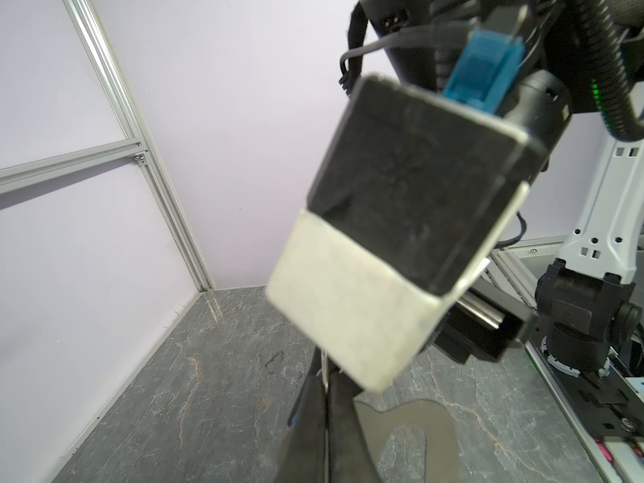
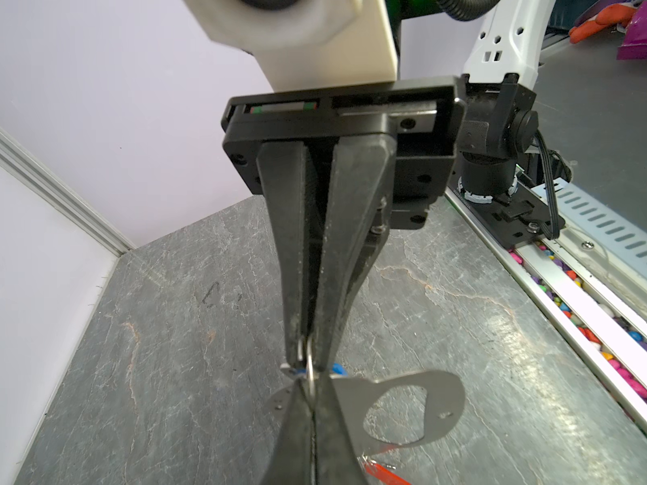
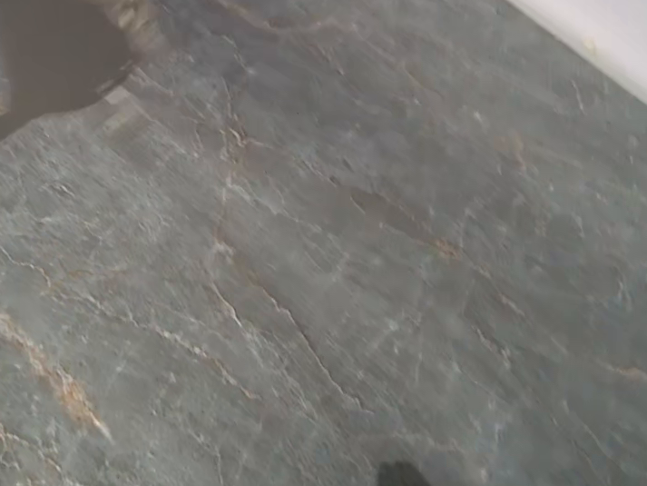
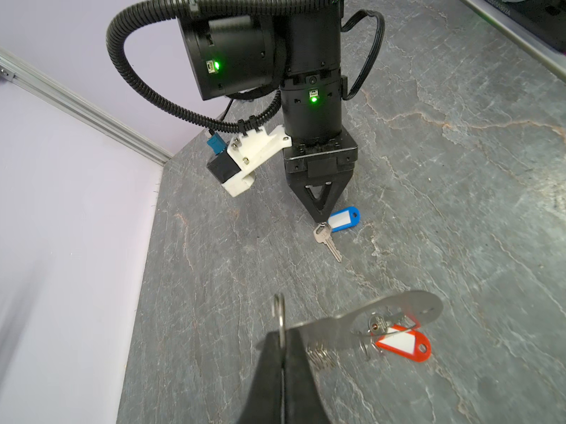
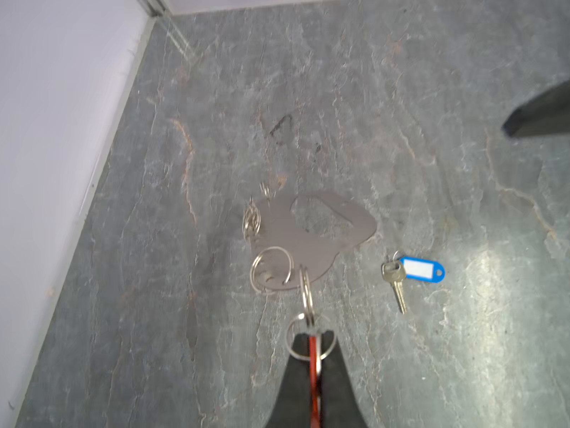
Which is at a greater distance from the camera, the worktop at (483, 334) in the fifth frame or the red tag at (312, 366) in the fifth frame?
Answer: worktop
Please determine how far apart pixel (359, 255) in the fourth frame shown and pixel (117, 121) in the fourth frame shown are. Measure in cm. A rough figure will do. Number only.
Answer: 72
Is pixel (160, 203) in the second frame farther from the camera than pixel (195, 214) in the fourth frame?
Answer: Yep
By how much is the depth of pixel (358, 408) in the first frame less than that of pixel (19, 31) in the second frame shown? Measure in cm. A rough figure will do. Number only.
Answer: 13
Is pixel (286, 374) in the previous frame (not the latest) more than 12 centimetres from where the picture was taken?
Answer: Nope
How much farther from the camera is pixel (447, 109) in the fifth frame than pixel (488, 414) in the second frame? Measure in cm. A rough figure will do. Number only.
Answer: 4
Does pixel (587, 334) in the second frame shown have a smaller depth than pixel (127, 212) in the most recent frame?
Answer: Yep
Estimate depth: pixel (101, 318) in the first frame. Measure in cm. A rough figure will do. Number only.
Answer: 54
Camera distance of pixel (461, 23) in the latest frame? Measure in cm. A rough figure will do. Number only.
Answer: 32
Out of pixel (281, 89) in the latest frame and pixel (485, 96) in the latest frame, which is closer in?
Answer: pixel (485, 96) in the latest frame
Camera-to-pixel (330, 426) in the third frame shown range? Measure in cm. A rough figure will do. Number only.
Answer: 30
